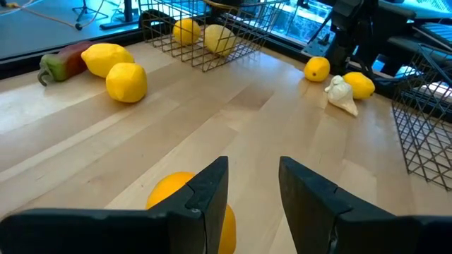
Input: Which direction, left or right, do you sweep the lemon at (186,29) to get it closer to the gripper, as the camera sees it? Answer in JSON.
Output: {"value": "right"}
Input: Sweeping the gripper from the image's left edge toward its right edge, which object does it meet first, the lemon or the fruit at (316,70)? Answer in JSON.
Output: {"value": "the lemon"}
